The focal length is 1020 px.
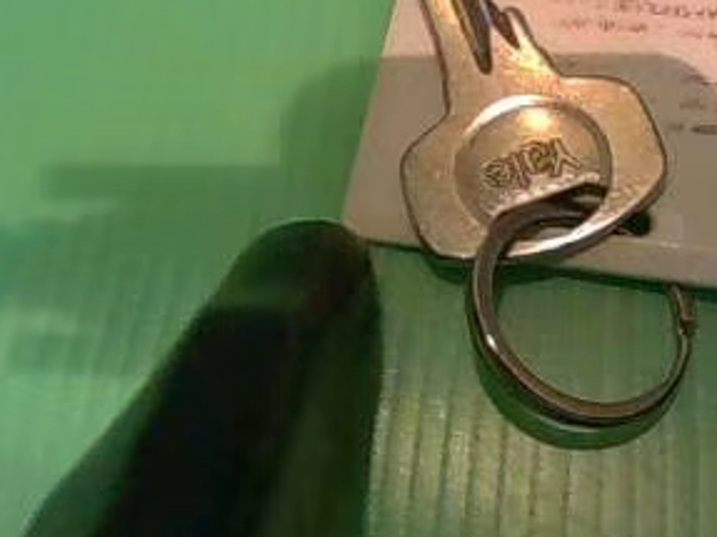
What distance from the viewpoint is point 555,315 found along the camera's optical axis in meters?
0.102

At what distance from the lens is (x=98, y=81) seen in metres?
0.124

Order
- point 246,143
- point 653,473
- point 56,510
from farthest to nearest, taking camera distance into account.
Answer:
point 246,143 > point 653,473 > point 56,510

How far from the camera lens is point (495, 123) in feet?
0.357

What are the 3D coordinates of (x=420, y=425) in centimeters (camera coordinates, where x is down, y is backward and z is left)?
(1.5, -9.8, -0.6)

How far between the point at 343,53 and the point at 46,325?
0.043 metres

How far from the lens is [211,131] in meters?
0.118

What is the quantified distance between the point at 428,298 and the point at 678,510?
3.1 cm

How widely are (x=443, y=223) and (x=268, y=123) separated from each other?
0.023 metres

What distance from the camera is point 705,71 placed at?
100 millimetres

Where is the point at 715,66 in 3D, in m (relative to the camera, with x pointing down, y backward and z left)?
(-0.021, -0.100, -0.037)

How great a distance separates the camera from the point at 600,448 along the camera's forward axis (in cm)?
9.4

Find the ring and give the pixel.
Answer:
[585,340]

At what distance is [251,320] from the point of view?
88 millimetres

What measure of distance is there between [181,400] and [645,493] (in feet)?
0.138

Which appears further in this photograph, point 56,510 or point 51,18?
point 51,18

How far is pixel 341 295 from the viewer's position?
96 mm
